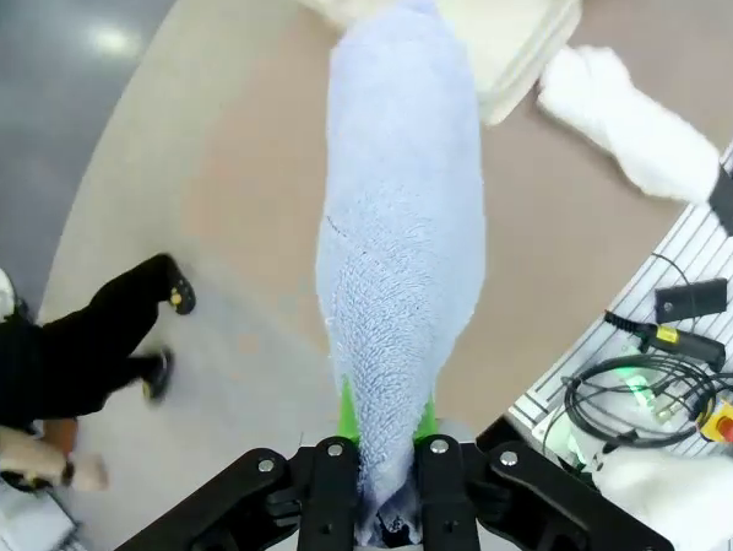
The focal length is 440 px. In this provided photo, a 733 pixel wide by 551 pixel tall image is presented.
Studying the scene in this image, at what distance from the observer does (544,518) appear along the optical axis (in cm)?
8.9

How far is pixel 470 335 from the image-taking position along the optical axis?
590 millimetres

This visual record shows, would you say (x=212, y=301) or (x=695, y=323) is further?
(x=212, y=301)

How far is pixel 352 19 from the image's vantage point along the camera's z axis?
1.397 feet

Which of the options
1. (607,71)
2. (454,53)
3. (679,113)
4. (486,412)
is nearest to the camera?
(454,53)

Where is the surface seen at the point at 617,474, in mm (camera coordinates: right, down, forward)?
(331, 263, 482)

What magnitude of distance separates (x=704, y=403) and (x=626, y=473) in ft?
1.036

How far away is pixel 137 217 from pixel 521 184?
1670 mm

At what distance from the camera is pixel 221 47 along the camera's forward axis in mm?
1486

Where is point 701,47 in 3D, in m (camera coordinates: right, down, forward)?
(0.457, -0.315, 0.424)

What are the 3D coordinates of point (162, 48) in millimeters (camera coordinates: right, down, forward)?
(-850, -941, 1547)

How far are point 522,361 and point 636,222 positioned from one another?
0.244m

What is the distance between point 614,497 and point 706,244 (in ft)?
1.477

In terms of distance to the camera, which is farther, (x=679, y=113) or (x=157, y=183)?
(x=157, y=183)

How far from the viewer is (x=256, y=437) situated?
1782 mm

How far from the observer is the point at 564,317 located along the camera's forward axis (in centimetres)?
55.2

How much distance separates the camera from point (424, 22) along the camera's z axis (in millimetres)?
179

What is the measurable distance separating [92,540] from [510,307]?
139.93 inches

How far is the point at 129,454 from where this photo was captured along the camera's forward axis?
205.2cm

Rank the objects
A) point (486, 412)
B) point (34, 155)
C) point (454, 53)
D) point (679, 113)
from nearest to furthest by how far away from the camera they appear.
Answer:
point (454, 53) → point (679, 113) → point (486, 412) → point (34, 155)

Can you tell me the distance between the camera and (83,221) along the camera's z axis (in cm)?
181.2

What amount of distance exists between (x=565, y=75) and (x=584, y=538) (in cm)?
48.3

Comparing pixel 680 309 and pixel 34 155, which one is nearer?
pixel 680 309
